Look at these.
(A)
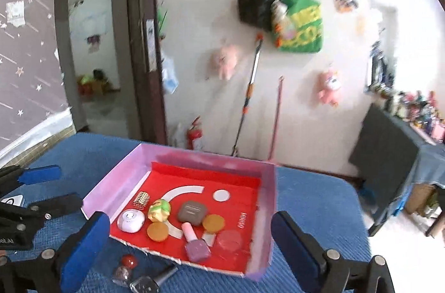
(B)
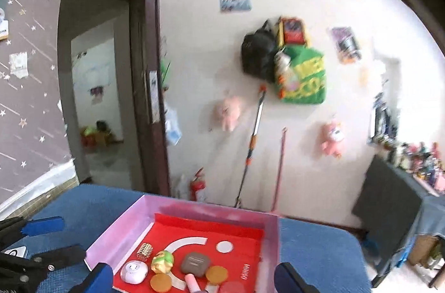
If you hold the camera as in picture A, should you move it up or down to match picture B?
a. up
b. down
a
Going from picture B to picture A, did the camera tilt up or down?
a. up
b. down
b
